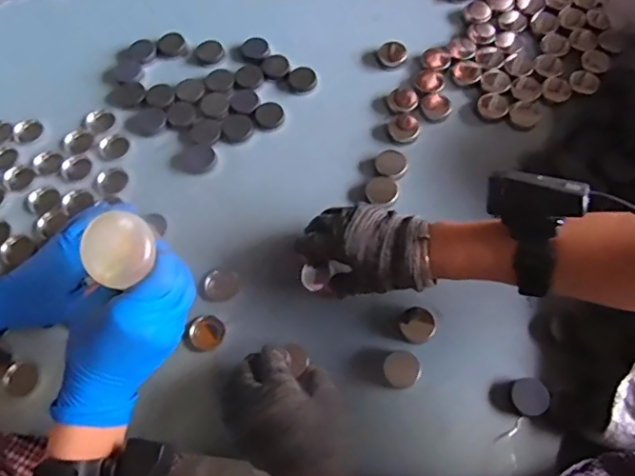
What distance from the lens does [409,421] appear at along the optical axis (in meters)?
0.491

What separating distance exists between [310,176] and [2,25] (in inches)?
18.14

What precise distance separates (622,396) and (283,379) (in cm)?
28.7

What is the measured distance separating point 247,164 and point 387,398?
293 mm

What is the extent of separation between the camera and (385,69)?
0.655 m

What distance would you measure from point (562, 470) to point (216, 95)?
521 mm

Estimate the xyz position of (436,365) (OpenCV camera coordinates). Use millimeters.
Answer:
(112, 120, 508)

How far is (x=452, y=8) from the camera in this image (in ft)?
2.256

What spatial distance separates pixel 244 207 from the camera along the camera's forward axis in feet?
1.932

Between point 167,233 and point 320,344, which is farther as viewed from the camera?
point 167,233

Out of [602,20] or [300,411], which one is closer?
[300,411]

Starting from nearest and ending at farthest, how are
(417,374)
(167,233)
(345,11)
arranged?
1. (417,374)
2. (167,233)
3. (345,11)

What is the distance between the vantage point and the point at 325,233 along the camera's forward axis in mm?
478

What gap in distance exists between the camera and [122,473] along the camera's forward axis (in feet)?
1.322

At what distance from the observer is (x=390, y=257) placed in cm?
46.4

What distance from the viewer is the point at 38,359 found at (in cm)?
53.4

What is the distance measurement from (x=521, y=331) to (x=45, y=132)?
568 millimetres

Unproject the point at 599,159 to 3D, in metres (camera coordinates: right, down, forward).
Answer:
(0.281, -0.078, 0.536)

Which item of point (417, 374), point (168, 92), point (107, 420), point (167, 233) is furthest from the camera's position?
point (168, 92)

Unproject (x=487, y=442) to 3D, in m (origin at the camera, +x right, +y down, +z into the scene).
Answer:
(0.151, 0.182, 0.478)

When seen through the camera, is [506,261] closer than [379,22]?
Yes

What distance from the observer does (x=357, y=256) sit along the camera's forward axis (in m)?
0.472

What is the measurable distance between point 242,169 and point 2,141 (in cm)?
28.6
